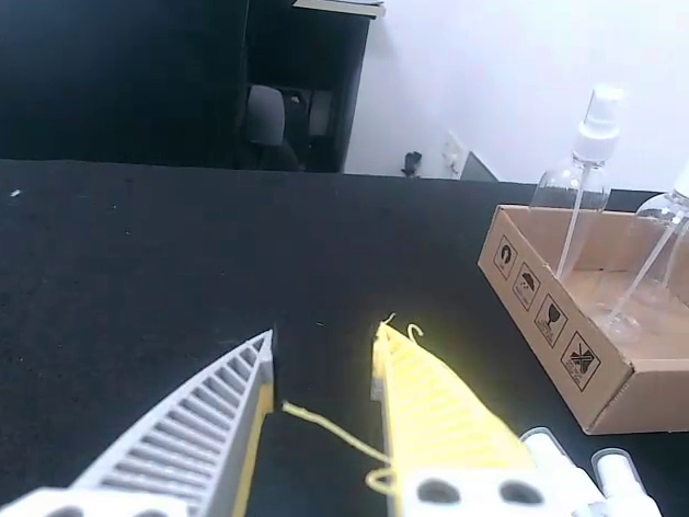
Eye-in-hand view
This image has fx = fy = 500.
(1) How far from the camera would you say the spot at (583, 257) is?
Solution: 37.8 cm
(2) quick check: the spot at (165, 158) or the spot at (229, 299) closer to cam?
Solution: the spot at (229, 299)
(3) If I'm looking through this camera, how far away is the spot at (682, 234)?
Solution: 27.5 cm
